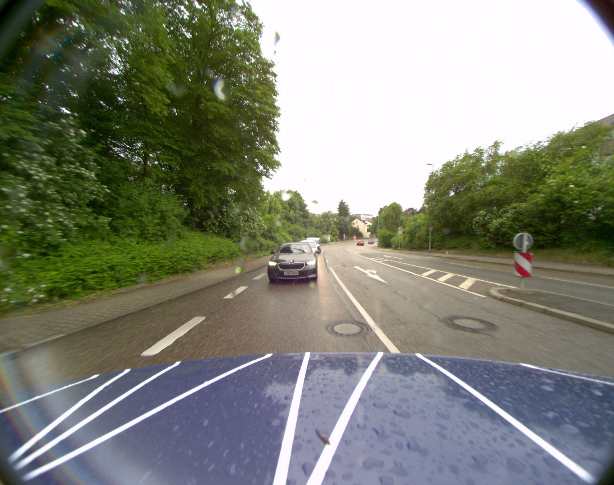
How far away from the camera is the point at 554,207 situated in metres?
12.0

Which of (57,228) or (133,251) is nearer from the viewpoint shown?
(57,228)

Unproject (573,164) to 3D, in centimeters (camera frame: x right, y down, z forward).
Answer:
(1487, -452, 1209)

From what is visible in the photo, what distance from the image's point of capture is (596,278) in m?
9.19

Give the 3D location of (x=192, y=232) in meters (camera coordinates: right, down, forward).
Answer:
(-7.28, -0.79, 13.55)

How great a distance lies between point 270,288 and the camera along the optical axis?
7701 mm

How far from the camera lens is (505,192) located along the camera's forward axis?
51.8 ft

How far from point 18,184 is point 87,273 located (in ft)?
8.06

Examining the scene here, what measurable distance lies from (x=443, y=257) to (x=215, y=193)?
19.7 meters

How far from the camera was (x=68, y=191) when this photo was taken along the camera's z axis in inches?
232

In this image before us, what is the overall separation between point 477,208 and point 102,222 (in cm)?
2363

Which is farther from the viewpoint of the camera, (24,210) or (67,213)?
(67,213)

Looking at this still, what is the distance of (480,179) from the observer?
18767 mm

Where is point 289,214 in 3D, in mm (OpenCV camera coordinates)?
(-4311, -6946, 49086)

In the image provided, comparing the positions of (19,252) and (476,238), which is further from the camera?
(476,238)

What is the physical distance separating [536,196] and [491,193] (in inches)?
134

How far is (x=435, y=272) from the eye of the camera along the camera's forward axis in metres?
10.7

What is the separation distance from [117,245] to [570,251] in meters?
21.7

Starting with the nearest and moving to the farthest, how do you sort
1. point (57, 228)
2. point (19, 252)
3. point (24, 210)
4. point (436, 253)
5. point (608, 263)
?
point (24, 210), point (19, 252), point (57, 228), point (608, 263), point (436, 253)

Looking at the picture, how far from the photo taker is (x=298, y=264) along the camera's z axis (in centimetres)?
745

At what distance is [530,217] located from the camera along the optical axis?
44.0 feet

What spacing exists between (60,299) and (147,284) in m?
2.17

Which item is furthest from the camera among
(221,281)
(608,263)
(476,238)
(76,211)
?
(476,238)
